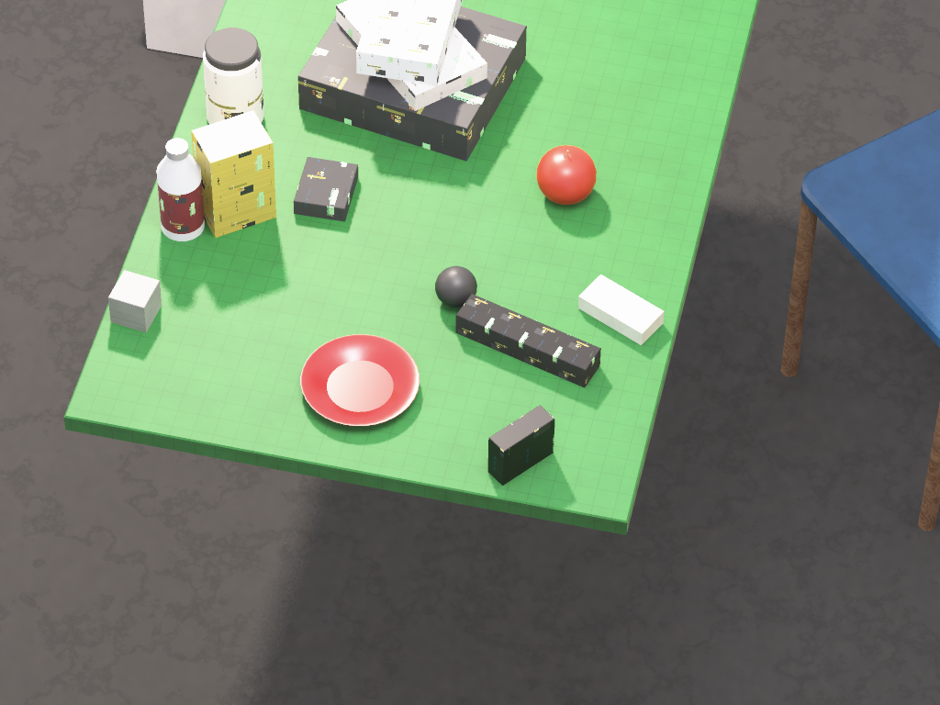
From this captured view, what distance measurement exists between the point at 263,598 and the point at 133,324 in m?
0.989

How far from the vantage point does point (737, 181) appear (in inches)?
244.23

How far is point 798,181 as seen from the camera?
6.205 meters

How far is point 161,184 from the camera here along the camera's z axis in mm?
4771

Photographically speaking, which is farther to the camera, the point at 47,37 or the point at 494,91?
the point at 47,37

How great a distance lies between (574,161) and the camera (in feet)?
15.891

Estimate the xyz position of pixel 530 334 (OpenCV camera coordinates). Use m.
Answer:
(0.080, -0.024, 4.692)

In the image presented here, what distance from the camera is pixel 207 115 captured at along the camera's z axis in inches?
195.87

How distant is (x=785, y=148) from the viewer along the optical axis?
20.524ft

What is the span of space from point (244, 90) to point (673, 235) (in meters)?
0.626

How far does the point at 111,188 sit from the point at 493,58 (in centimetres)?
137.1

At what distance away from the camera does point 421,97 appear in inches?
192.88

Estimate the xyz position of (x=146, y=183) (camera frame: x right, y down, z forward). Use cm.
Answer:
(-56.5, -29.6, 618.5)

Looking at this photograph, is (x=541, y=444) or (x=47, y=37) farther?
(x=47, y=37)

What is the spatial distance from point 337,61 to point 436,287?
41.9cm

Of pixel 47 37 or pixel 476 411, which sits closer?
pixel 476 411

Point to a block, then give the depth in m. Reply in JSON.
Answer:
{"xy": [135, 301], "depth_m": 4.703}

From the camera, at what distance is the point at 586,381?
15.340 ft
